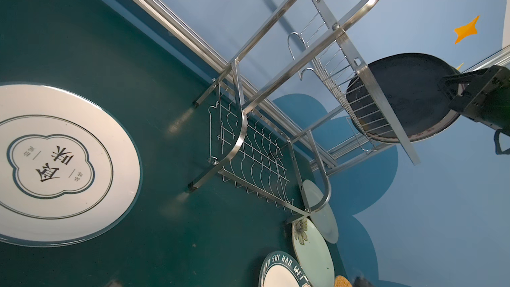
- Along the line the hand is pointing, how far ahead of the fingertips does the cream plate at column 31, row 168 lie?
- About 15.6 cm
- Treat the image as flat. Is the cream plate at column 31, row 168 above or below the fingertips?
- Above
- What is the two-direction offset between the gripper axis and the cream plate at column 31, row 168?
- 23.1 cm to the left / 3.6 cm down
